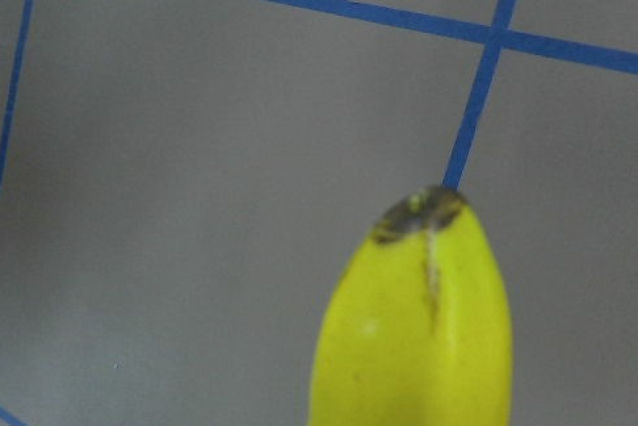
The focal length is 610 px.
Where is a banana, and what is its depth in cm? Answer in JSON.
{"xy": [411, 381], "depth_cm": 10.8}
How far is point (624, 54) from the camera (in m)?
0.312
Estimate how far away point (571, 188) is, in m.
0.327
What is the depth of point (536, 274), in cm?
33.8
